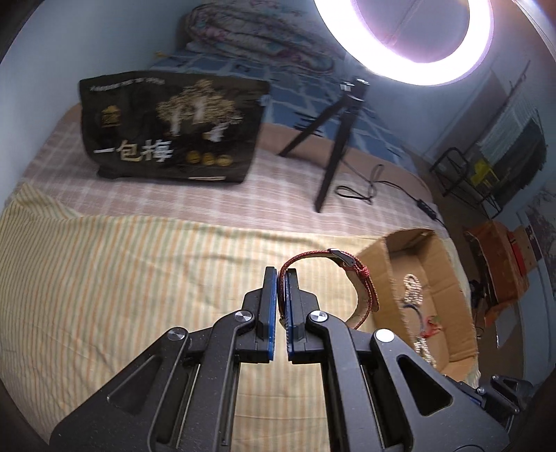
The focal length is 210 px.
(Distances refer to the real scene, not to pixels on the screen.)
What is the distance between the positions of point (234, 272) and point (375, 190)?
338 mm

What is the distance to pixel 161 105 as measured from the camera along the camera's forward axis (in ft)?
0.610

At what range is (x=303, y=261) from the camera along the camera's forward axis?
0.258m

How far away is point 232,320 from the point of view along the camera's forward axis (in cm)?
7.6

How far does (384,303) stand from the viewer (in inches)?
8.57

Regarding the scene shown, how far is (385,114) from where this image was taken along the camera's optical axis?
1486mm

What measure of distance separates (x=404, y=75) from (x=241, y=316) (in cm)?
30.0

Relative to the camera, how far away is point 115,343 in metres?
0.134

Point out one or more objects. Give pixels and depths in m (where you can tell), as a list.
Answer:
- black printed bag (173, 132): 0.215 m
- cardboard box (379, 268): 0.231 m
- red wristwatch (361, 281): 0.113 m
- tripod (342, 138): 0.274 m
- bright ring light (417, 38)

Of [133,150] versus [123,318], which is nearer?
[123,318]

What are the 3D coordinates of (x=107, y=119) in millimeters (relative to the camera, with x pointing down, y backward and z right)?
(-118, -170, -201)

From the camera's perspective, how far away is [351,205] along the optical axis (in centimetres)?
35.9

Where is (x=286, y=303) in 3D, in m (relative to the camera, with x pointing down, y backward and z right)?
(0.037, -0.091, 0.004)

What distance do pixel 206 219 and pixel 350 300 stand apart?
0.207m

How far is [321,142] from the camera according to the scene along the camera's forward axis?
45.0 centimetres

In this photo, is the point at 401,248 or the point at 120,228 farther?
the point at 401,248

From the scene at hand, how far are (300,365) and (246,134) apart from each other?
0.872 feet

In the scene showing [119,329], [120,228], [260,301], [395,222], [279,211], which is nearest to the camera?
[260,301]
